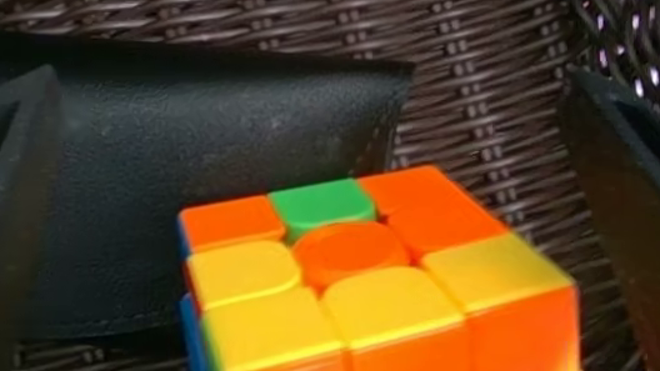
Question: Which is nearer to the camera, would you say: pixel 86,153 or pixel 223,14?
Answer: pixel 86,153

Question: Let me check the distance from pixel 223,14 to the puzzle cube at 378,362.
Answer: ~0.123 m

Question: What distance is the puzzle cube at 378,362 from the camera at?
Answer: ~0.119 m

